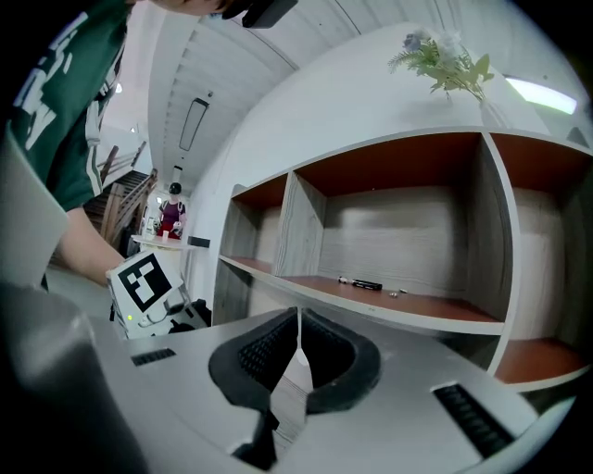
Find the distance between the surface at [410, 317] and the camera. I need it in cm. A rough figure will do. 10 cm.
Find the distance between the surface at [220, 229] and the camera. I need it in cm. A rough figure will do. 92 cm.
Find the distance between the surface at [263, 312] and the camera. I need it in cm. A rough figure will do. 45 cm.
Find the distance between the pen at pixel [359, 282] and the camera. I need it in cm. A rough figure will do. 24 cm.
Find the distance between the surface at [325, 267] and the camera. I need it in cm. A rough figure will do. 34 cm.
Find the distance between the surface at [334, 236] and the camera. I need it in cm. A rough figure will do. 34 cm.
